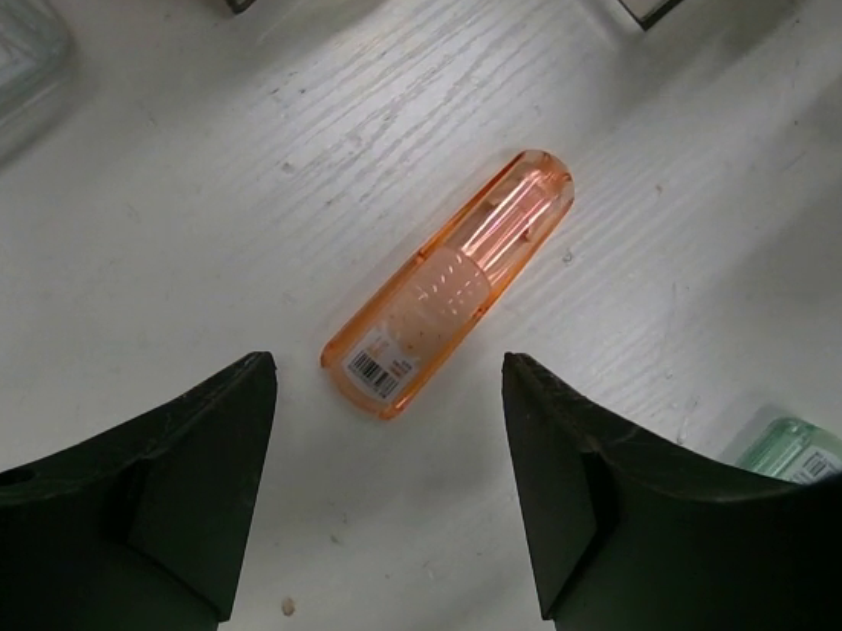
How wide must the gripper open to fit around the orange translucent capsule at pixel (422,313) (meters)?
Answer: Something like 0.025 meters.
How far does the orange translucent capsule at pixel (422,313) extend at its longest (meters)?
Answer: 0.084 meters or so.
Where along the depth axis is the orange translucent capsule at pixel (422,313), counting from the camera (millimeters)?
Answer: Roughly 157 millimeters from the viewpoint.
